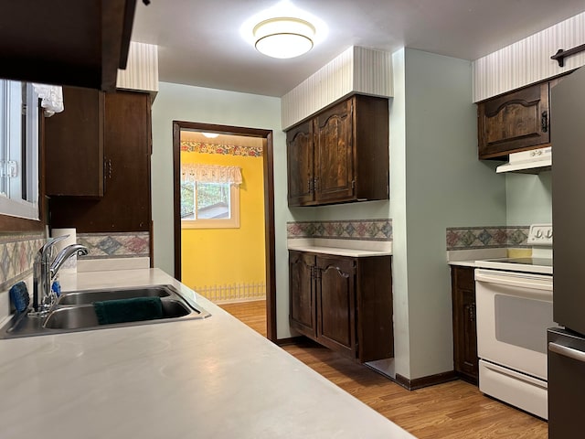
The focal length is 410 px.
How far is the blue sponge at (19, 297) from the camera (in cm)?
121.8
